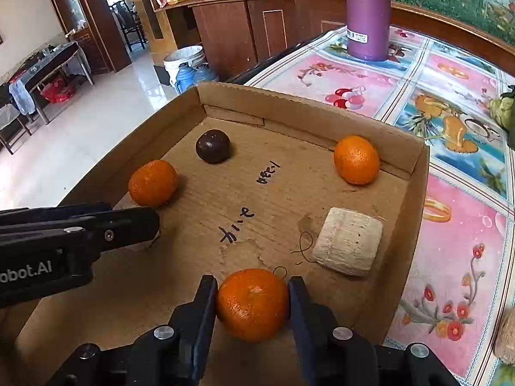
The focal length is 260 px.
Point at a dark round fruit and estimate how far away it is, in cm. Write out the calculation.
Position in the image: (213, 146)
Endpoints: (205, 131), (221, 163)
Span in pixels = sqrt((221 - 205)^2 + (163 - 131)^2) = 36 px
Actual span ≈ 2.7 cm
Depth = focal length * actual span / span in pixels = 260 * 2.7 / 36 = 19.5 cm
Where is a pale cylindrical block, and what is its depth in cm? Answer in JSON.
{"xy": [348, 241], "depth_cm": 11.5}
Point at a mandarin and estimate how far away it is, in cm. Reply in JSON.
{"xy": [253, 304], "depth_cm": 10.1}
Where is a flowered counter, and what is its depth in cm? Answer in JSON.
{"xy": [463, 219], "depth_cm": 13.9}
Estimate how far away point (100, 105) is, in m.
2.18
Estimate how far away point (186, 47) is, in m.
1.65
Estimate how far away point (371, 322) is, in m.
0.10
